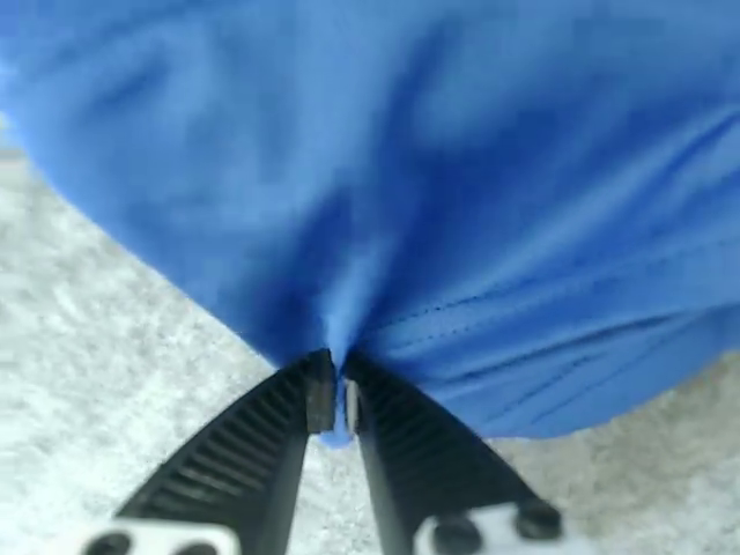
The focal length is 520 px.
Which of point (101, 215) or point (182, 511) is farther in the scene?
point (101, 215)

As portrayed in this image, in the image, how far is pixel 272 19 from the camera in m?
0.092

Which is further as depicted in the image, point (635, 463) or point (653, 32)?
point (635, 463)

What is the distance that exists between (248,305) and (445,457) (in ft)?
0.175

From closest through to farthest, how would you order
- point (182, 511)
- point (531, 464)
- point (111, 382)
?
point (182, 511) → point (111, 382) → point (531, 464)

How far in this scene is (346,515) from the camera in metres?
0.156

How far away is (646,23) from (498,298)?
0.060 m

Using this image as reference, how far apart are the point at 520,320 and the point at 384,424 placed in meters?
0.041

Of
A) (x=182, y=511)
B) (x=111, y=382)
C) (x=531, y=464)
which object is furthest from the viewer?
(x=531, y=464)

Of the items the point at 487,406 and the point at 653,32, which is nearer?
the point at 653,32

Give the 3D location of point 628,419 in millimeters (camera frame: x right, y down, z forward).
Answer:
(73, 39, 147)

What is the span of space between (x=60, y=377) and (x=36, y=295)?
2.3cm

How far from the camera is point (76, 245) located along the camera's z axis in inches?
4.34

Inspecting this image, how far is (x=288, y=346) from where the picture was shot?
0.121 metres

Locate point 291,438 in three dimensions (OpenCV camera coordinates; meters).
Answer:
(-0.015, 0.031, 0.101)

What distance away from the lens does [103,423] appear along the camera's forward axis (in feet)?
0.440

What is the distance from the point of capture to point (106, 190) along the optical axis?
102mm

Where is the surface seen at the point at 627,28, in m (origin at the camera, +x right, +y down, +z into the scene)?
(0.048, -0.046, 0.096)

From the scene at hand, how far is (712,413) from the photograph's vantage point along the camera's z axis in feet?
0.485

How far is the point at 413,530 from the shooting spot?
0.078 meters

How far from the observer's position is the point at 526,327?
0.120 m

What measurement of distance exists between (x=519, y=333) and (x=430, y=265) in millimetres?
27
